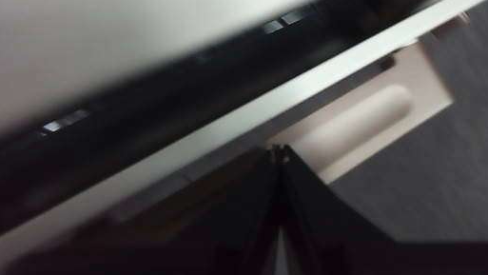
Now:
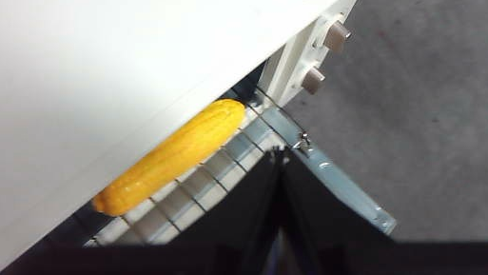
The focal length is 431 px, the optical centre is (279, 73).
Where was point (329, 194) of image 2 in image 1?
on the gripper
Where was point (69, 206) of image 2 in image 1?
[42, 90]
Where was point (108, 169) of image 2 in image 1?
[130, 40]
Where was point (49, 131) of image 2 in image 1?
out of view
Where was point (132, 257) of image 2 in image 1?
on the gripper
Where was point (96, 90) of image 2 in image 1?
out of view
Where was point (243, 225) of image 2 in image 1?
on the gripper
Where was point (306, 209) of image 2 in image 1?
on the gripper
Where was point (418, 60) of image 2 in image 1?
out of view
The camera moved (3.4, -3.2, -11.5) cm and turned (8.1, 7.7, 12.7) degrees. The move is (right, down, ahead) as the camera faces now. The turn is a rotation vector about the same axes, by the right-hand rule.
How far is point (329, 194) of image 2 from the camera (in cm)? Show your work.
Same point in image 1: it moves with the camera, so can't triangulate
Estimated depth ≈ 9.8 cm
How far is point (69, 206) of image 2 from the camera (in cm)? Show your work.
Same point in image 1: (42, 90)
Lens distortion: small
Corrected for the turn = (42, 90) rotated by (-8.1, -7.7, -12.7) degrees = (-29, 221)
Shift in x = -29 - 69 = -98 px
Pixels from centre = -29 - 279 = -308 px
Depth = (focal length · move right - pixels from centre · move ahead) / shift = (431 · 3.4 - (-308) · (-11.5)) / (-98) = (1465.4 - 3542) / (-98) = -2076.6 / (-98) = 21.2 cm
